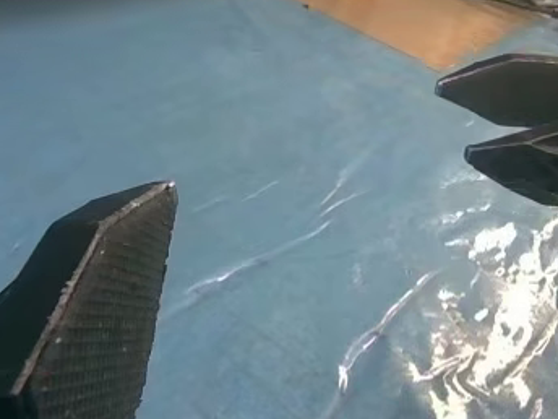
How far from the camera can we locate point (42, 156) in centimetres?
31.9

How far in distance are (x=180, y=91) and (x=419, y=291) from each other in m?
0.207

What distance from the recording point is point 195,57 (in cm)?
46.7

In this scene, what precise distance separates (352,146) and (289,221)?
10.6 centimetres

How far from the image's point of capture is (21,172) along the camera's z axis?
0.998 ft

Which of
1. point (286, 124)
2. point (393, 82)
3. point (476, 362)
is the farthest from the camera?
point (393, 82)

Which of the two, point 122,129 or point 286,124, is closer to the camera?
point 122,129

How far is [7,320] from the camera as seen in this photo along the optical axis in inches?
2.71

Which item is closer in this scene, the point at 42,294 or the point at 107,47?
the point at 42,294

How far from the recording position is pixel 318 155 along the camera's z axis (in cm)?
39.1

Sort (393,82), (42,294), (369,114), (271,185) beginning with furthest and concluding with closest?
(393,82) > (369,114) > (271,185) > (42,294)

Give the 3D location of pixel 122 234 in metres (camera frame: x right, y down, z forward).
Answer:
(-0.020, 0.003, 0.085)

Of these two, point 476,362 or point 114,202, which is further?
point 476,362

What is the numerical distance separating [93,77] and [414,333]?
25.4 centimetres

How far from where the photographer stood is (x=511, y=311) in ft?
1.019

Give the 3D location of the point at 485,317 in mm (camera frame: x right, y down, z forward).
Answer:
(99, 51, 302)

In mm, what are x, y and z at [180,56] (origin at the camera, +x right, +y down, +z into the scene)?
(-71, -112, 463)

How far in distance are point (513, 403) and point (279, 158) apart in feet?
0.604

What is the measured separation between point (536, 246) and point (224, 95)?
0.721 ft

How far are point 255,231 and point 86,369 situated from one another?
0.238 meters

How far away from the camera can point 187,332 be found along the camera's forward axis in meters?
0.250

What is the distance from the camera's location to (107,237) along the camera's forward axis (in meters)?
0.080

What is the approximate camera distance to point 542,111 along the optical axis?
225 mm
